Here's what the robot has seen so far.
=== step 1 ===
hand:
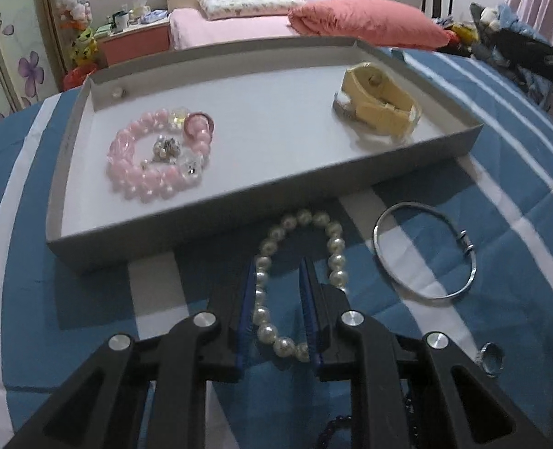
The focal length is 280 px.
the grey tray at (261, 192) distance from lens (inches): 5.3
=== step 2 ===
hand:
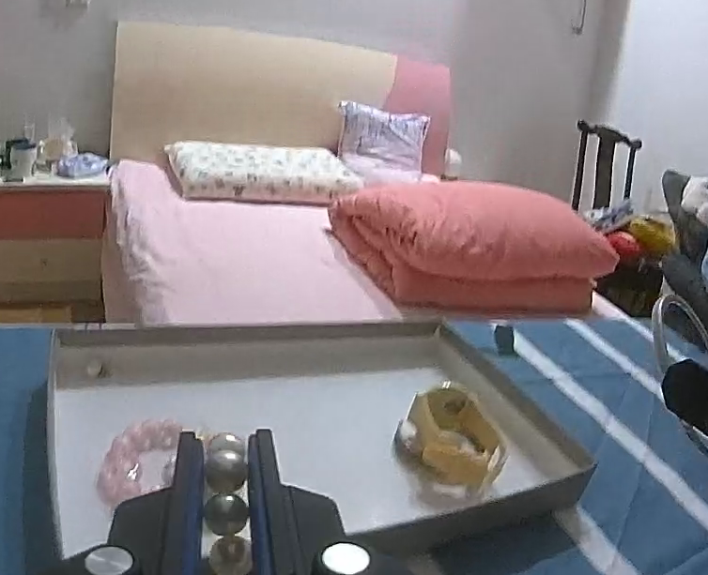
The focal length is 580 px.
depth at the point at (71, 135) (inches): 77.4
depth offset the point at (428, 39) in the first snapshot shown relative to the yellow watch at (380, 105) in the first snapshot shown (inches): 31.8
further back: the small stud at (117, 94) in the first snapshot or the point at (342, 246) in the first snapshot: small stud at (117, 94) in the first snapshot
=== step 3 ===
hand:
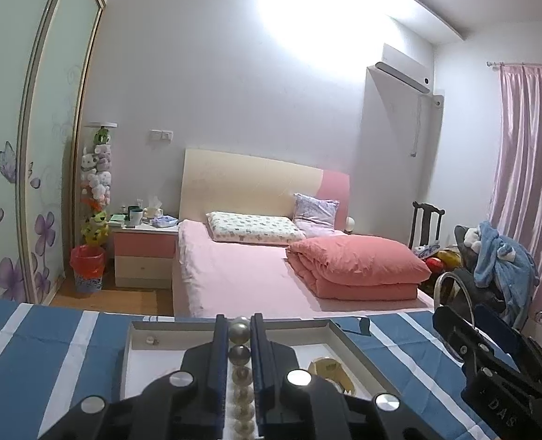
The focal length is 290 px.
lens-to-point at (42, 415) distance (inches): 6.8
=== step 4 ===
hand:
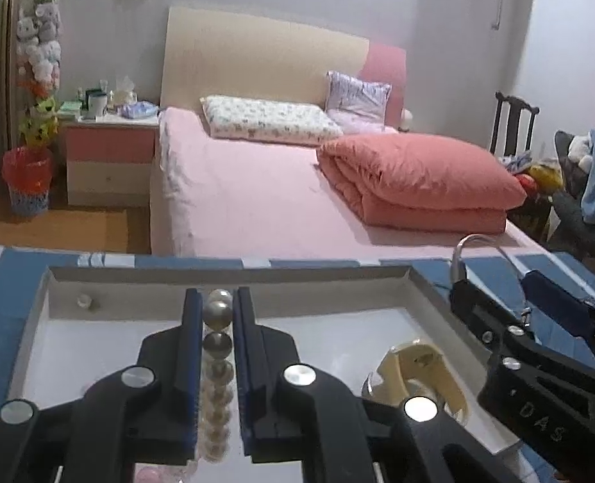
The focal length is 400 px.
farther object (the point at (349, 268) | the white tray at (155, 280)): point at (349, 268)
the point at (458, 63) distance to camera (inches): 97.7
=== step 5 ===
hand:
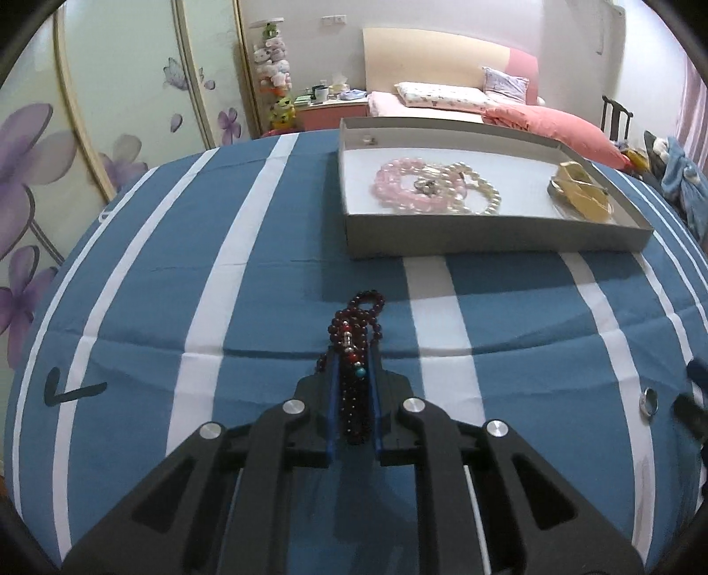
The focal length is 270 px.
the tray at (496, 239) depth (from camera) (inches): 6.2
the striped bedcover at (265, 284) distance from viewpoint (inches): 6.4
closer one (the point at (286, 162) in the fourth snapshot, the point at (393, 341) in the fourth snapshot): point at (393, 341) in the fourth snapshot
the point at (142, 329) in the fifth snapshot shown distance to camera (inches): 5.7
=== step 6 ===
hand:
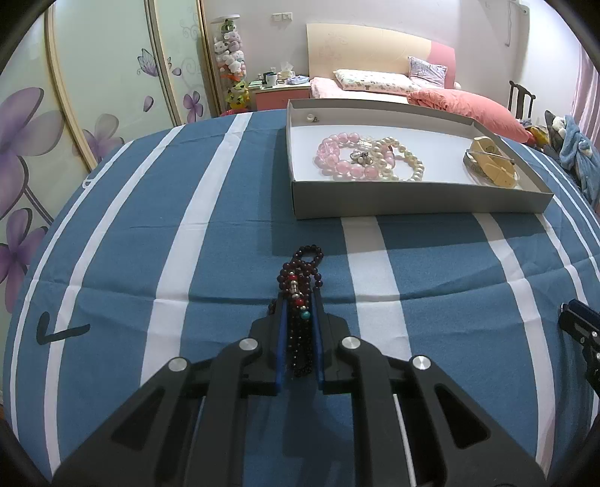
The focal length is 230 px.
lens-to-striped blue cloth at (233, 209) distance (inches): 7.2
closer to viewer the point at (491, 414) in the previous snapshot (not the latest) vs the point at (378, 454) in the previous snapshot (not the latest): point at (378, 454) in the previous snapshot (not the latest)
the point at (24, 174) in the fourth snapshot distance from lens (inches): 57.1
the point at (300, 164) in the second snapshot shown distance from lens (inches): 81.7
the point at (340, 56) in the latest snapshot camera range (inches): 58.0
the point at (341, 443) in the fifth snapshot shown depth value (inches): 4.1
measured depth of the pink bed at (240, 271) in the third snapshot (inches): 57.6
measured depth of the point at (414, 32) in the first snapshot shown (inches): 37.8
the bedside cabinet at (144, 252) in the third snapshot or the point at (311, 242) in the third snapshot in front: point at (311, 242) in the third snapshot
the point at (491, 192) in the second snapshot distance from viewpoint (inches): 62.8
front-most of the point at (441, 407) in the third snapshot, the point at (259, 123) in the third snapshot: point at (441, 407) in the third snapshot
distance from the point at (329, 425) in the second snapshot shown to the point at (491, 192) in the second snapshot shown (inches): 52.1
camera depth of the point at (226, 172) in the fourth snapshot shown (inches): 54.0
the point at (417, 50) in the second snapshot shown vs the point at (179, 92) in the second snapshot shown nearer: point at (179, 92) in the second snapshot shown
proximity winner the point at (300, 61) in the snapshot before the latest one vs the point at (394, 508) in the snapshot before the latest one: point at (394, 508) in the snapshot before the latest one
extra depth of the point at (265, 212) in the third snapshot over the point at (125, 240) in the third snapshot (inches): 22.8
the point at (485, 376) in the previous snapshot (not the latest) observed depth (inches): 4.7
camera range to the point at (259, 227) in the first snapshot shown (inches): 6.2
